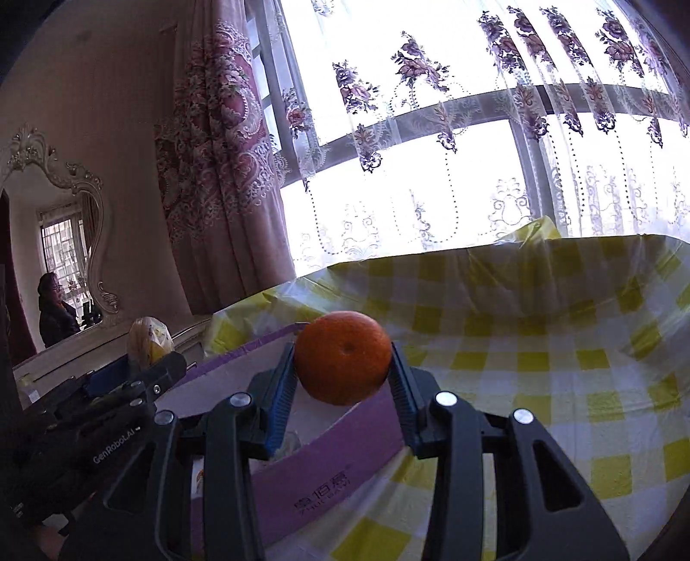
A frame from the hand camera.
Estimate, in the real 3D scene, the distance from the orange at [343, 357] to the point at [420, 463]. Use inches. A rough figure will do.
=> about 10 inches
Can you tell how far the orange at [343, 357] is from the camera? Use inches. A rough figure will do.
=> about 4 inches
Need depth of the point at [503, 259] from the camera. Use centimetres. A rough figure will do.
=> about 44 centimetres
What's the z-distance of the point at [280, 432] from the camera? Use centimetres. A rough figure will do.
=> about 8 centimetres
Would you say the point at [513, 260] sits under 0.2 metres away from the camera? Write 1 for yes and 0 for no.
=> 0
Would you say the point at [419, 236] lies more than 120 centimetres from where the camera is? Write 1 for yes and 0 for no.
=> 0
